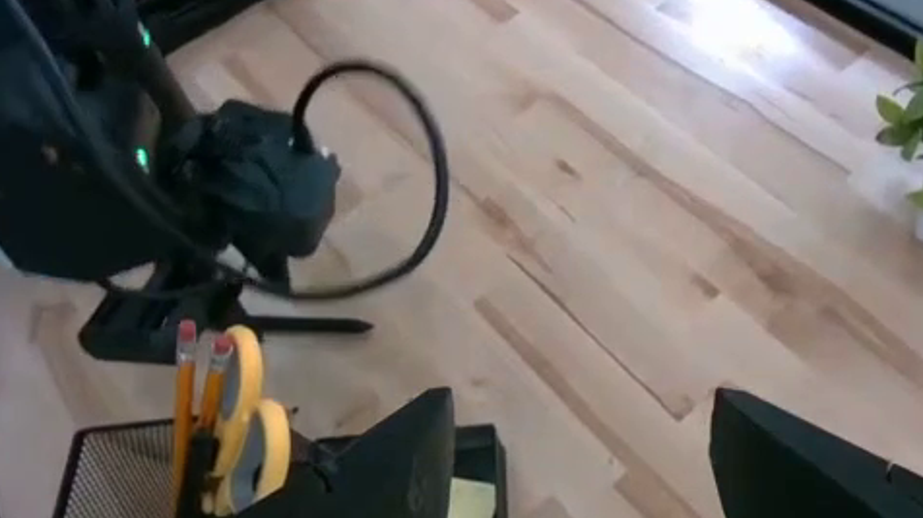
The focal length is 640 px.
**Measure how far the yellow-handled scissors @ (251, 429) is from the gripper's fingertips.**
8.7 inches

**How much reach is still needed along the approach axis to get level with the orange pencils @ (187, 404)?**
6.5 inches

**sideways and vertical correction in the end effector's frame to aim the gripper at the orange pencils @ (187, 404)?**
Left 6.8 inches, then down 3.5 inches

